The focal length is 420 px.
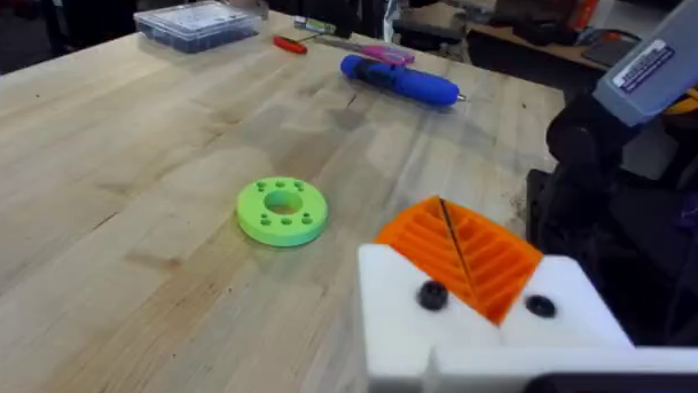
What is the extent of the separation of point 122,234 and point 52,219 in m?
0.064

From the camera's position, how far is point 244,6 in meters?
0.872

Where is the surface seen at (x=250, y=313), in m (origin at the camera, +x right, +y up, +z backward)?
(-0.078, -0.092, -0.326)

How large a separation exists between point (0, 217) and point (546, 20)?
2214 millimetres

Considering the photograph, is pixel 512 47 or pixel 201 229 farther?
pixel 512 47

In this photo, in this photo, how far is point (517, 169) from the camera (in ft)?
1.911

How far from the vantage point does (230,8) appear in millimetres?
833

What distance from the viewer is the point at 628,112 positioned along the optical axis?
15.04 inches

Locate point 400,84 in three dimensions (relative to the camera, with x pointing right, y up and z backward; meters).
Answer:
(0.085, 0.186, -0.696)

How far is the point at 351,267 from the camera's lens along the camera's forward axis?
0.384 metres

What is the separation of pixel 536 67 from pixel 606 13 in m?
0.549

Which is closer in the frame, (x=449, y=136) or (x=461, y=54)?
(x=449, y=136)

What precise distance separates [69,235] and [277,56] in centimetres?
50.9

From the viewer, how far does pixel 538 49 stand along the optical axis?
1792 mm

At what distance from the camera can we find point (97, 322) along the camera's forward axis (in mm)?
298

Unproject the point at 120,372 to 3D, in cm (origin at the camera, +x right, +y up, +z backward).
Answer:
(-15.1, -11.7, -27.3)

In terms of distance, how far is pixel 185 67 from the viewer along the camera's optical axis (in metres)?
0.664

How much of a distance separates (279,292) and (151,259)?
0.369 feet

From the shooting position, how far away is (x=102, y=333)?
0.956 ft

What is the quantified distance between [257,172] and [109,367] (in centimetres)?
25.1

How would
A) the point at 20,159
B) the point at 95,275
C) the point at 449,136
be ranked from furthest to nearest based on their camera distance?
the point at 449,136, the point at 20,159, the point at 95,275

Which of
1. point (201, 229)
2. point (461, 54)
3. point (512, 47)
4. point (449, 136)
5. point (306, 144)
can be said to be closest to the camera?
point (201, 229)

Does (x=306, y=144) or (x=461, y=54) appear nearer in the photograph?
(x=306, y=144)
